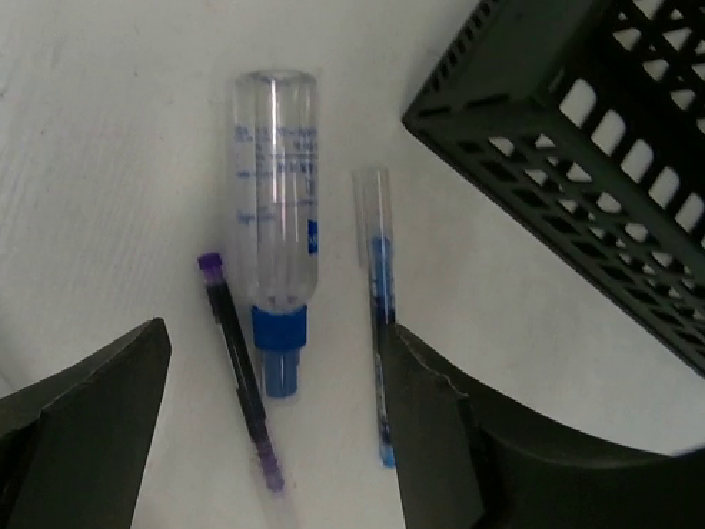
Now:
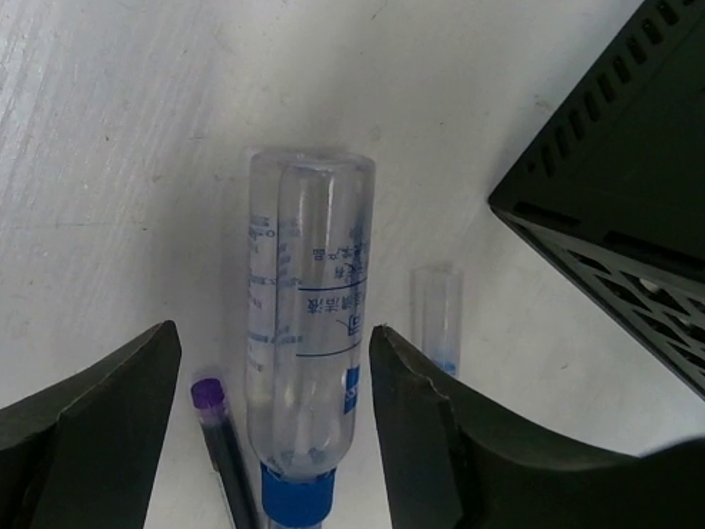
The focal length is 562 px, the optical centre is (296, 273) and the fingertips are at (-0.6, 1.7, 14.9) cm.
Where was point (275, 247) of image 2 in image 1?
[254, 149]
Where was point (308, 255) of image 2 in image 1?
[276, 145]
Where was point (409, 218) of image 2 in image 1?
[347, 132]
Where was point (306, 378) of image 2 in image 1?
[281, 235]
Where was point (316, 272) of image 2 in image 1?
[282, 153]
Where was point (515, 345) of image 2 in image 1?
[435, 231]
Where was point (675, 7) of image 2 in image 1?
out of view
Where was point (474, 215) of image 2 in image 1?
[393, 131]
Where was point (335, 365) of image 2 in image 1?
[301, 222]
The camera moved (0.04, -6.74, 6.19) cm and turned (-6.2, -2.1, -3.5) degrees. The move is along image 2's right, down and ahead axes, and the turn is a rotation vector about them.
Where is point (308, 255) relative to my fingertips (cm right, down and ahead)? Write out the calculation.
Same point in image 1: (276, 145)
Lens distortion: small
Corrected for the turn = (276, 145) rotated by (6.2, 2.1, 3.5) degrees = (306, 79)
Disparity in y = 79 − 255 = -176 px
Pixels from centre = 79 − 273 = -194 px
Depth = (focal length × move down − pixels from centre × move ahead) / disparity = (562 × (-6.74) − (-194) × 6.19) / (-176) = (-3787.88 − (-1200.86)) / (-176) = -2587.02 / (-176) = 14.7 cm
Right of the camera = (x − centre x) × depth / focal length = (308 − 296) × 14.7 / 562 = 0.3 cm
Down from the camera = (y − centre y) × depth / focal length = (255 − 273) × 14.7 / 562 = -0.5 cm
From the fingertips = (right, down, depth) − fingertips = (0.3, -0.5, 14.7) − (-0.6, 1.7, 14.9) = (0.9, -2.2, -0.2) cm
Between the fingers? maybe
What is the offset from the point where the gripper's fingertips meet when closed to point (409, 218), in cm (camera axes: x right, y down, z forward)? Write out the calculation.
Same point in image 1: (347, 132)
Lens distortion: small
Corrected for the turn = (347, 132) rotated by (6.2, 2.1, 3.5) degrees = (381, 69)
Disparity in y = 69 − 218 = -149 px
Pixels from centre = 69 − 273 = -204 px
Depth = (focal length × move down − pixels from centre × move ahead) / disparity = (562 × (-6.74) − (-204) × 6.19) / (-149) = (-3787.88 − (-1262.76)) / (-149) = -2525.12 / (-149) = 16.9 cm
Right of the camera = (x − centre x) × depth / focal length = (409 − 296) × 16.9 / 562 = 3.4 cm
Down from the camera = (y − centre y) × depth / focal length = (218 − 273) × 16.9 / 562 = -1.7 cm
From the fingertips = (right, down, depth) − fingertips = (3.4, -1.7, 16.9) − (-0.6, 1.7, 14.9) = (4.0, -3.4, 2.0) cm
Between the fingers? no
